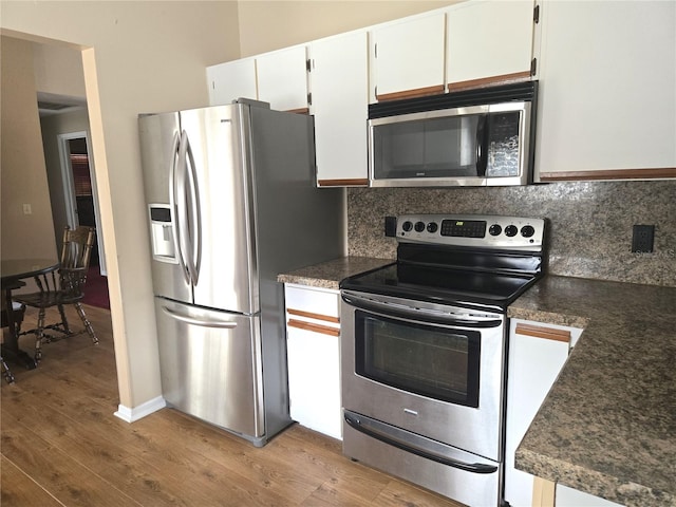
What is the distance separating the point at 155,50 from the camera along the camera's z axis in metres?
2.68

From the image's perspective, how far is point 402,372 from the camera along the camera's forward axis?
202cm

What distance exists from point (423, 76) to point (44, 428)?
9.26 ft

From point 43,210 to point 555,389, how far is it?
5730mm

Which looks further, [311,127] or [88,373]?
[88,373]

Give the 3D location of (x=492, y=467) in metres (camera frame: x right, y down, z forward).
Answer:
(0.62, 0.86, 1.82)

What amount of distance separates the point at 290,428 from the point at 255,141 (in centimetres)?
160

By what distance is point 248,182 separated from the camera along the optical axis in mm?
2193

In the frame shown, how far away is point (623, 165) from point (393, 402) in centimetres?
134

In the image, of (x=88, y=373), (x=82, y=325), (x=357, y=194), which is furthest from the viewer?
(x=82, y=325)

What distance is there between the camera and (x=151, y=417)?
273 cm

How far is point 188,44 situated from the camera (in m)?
2.86

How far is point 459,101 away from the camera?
1958 mm

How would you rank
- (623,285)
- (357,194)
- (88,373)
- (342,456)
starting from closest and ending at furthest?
(623,285) → (342,456) → (357,194) → (88,373)

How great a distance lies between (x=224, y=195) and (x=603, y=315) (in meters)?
1.69

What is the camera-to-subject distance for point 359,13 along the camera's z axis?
8.76ft

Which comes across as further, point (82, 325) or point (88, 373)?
point (82, 325)

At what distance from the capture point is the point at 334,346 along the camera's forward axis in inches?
89.7

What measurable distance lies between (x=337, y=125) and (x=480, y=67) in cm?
78

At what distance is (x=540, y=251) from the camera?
6.86 feet

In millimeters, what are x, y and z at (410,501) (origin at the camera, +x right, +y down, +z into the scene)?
(317, 1084, 1991)

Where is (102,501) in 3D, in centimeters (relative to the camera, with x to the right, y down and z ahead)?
(-104, 110, 202)
